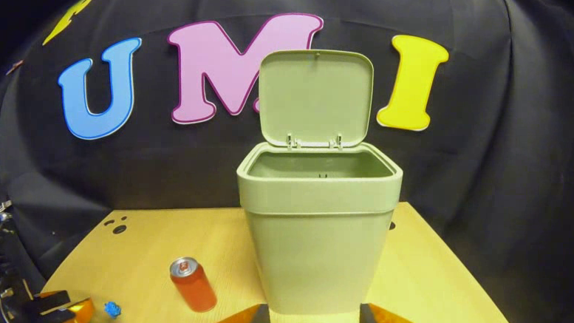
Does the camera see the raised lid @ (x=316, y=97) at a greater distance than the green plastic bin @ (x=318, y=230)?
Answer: Yes
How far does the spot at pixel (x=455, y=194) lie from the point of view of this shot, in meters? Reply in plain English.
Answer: Looking through the camera, the spot at pixel (x=455, y=194) is about 0.637 m away.
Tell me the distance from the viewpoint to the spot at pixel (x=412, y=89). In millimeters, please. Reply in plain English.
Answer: The spot at pixel (x=412, y=89) lies at roughly 508 mm from the camera.
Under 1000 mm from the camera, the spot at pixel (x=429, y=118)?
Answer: Yes
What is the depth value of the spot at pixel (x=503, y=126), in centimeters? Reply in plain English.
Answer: Seen from the camera, the spot at pixel (x=503, y=126) lies at a depth of 50.0 cm.
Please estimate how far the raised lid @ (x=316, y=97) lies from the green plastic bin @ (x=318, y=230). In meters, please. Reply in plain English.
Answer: The raised lid @ (x=316, y=97) and the green plastic bin @ (x=318, y=230) are 0.251 m apart.
